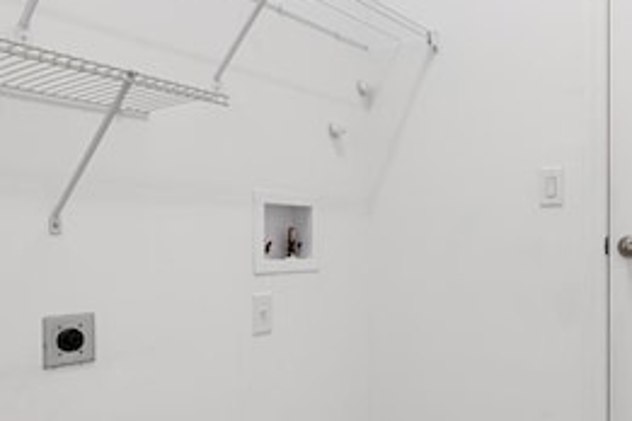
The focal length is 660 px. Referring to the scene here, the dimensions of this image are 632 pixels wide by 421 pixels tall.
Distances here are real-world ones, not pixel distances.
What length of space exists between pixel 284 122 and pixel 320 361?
77cm

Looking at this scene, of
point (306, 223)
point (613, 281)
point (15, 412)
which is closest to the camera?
point (15, 412)

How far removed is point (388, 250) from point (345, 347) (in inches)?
14.4

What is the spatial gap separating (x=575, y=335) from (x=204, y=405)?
1066mm

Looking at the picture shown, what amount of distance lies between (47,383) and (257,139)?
851 mm

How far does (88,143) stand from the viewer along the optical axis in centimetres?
160

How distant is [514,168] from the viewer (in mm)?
1988

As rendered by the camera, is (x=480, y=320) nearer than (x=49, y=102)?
No

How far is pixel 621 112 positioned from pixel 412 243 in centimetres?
80

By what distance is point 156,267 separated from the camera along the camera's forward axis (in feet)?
5.60

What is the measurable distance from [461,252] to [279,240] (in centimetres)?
58

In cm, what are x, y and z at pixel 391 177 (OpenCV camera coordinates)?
(28, -11, 229)

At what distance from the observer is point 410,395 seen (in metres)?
2.21

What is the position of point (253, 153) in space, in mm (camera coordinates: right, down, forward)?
(-162, -159, 1962)

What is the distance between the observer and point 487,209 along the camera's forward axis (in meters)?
2.04

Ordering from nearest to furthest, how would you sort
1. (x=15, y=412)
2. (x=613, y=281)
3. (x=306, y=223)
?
(x=15, y=412) → (x=613, y=281) → (x=306, y=223)

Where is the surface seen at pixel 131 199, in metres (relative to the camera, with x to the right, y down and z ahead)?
(-0.42, -0.02, 1.66)

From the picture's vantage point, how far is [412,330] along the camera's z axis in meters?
2.22

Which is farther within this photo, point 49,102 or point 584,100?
point 584,100

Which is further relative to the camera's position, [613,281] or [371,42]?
[371,42]

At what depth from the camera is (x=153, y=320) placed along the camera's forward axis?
5.56ft

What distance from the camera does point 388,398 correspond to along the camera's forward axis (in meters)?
2.27

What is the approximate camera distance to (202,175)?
1820 millimetres
